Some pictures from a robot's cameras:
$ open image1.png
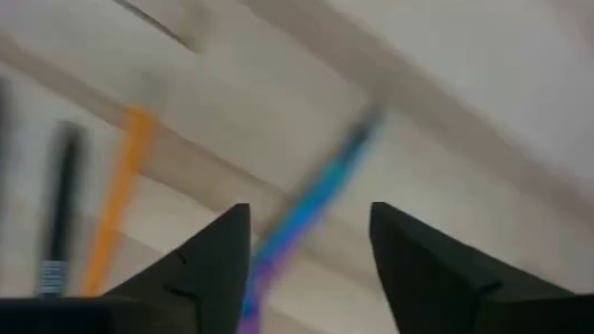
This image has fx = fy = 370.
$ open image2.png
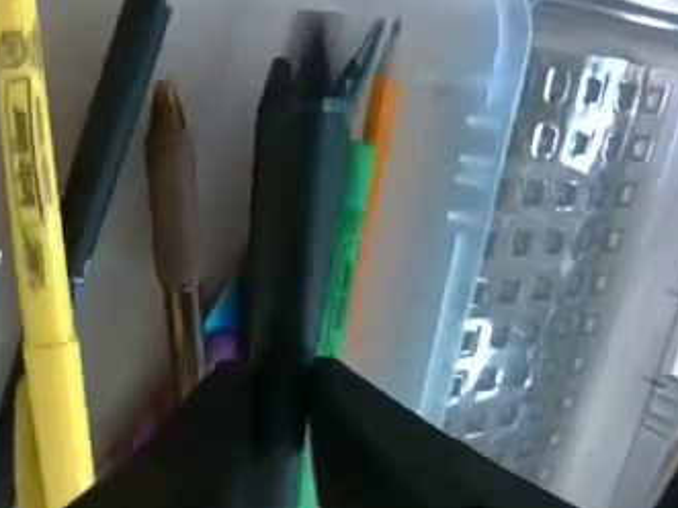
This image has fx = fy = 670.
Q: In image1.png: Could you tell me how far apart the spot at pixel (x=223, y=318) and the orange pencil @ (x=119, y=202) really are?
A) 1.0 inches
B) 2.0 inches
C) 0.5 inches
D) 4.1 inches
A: D) 4.1 inches
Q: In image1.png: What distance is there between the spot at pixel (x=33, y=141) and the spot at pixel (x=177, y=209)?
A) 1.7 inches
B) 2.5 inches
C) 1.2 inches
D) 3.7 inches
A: B) 2.5 inches
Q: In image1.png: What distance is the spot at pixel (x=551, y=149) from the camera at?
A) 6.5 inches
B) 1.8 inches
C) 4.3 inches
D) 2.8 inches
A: A) 6.5 inches
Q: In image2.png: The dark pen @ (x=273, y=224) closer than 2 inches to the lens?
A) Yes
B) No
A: B) No
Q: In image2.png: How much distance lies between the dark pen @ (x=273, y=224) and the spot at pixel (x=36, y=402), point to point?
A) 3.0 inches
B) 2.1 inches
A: B) 2.1 inches
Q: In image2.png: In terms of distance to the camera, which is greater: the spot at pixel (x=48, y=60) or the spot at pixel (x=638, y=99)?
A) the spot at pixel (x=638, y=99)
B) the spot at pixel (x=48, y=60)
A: A) the spot at pixel (x=638, y=99)
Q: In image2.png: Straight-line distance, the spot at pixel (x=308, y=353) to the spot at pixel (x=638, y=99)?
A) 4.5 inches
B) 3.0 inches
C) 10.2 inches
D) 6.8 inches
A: D) 6.8 inches
